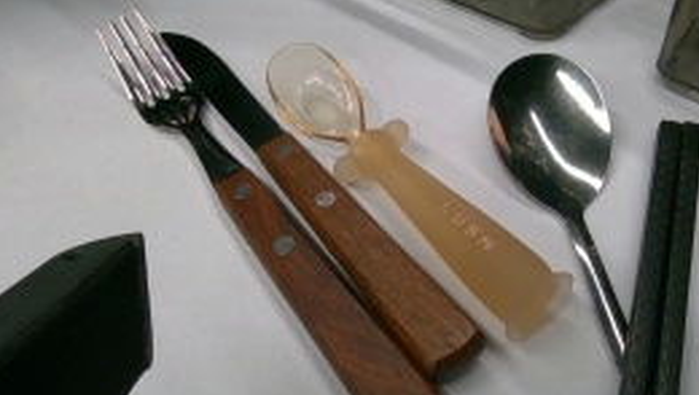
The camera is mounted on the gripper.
**Question:** Tell me how far into the scene the wooden-handled fork at [243, 197] sits, measured from the camera.
**Answer:** ~176 mm

**Question:** Which of point [178, 253] and point [232, 103] is at the greater distance from the camera?
**Answer:** Point [232, 103]

**Question:** Depth to the small amber spoon at [431, 221], please.
**Answer:** ~155 mm

**Question:** In this photo, does the metal spoon at [549, 130] lie less than 100 mm from the point the shot was taken from? Write 1 for yes and 0 for no.
**Answer:** 0

**Question:** How far does the metal spoon at [549, 130] sit from the wooden-handled fork at [243, 197]?
**Answer:** ~93 mm

**Question:** Report the depth value at point [625, 12].
**Answer:** ~219 mm

**Question:** Can you tell me whether point [141, 141] or point [294, 304] is closer to the camera?
**Answer:** Point [294, 304]

